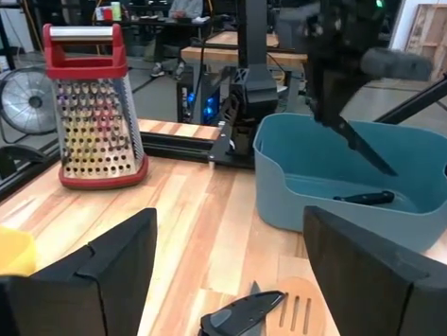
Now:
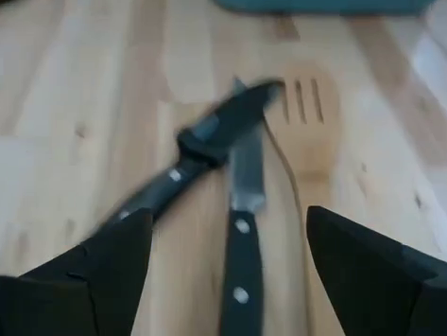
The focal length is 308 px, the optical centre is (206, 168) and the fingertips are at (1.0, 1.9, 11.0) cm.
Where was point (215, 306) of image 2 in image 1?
out of view
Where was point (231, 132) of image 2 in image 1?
[238, 324]
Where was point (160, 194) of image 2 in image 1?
out of view
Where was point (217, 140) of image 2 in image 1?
[226, 330]
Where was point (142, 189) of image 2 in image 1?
out of view
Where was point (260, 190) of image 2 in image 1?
out of view
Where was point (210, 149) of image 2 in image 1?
[219, 335]
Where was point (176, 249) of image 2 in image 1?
out of view
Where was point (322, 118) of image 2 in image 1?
[306, 332]
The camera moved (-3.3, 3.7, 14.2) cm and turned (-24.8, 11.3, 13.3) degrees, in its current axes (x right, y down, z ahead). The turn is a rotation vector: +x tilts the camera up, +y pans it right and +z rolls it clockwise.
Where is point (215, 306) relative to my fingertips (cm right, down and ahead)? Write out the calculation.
Match in image 1: out of view, so can't triangulate
Depth by eye ≈ 15.9 cm
Right of the camera = (x - centre x) × depth / focal length = (215 - 206) × 15.9 / 308 = 0.5 cm
Down from the camera = (y - centre y) × depth / focal length = (306 - 168) × 15.9 / 308 = 7.1 cm
Offset = (right, down, depth) - fingertips = (0.5, 7.1, 15.9) - (1.0, 1.9, 11.0) = (-0.5, 5.2, 4.9) cm
Between the fingers? no
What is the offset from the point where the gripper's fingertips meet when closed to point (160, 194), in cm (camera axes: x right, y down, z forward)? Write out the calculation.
Match in image 1: out of view, so can't triangulate
Depth by eye ≈ 18.5 cm
Right of the camera = (x - centre x) × depth / focal length = (160 - 206) × 18.5 / 308 = -2.8 cm
Down from the camera = (y - centre y) × depth / focal length = (194 - 168) × 18.5 / 308 = 1.6 cm
Offset = (right, down, depth) - fingertips = (-2.8, 1.6, 18.5) - (1.0, 1.9, 11.0) = (-3.8, -0.3, 7.5) cm
Between the fingers? no
